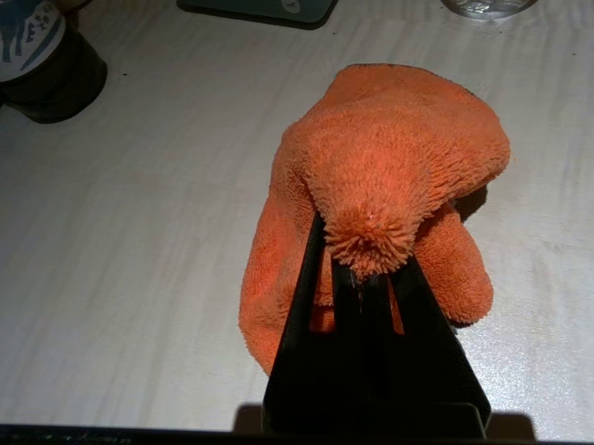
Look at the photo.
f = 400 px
How far is point (226, 38) from where the picture was taken in cm? Return JSON.
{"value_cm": 27.1}
How far is the pale wood-grain tabletop at (75, 247) from where the picture was taken in cm? Return JSON.
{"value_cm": 22.5}
How far is point (174, 21) from where the picture was taken in cm? Return JSON.
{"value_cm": 29.1}
How far is point (120, 366) from where the picture was taken in cm? Return JSON.
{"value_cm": 19.0}
How far is point (57, 246) from where the picture was taken in cm? Return JSON.
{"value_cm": 22.8}
How far is point (73, 254) from where the picture was taken in cm? Return JSON.
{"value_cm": 22.4}
Depth to point (214, 205), please. Use cm. Return JSON.
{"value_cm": 21.6}
Between point (135, 235) and the pale wood-grain tabletop at (75, 247), what's the distance in cm? Return JSON.
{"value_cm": 3.6}
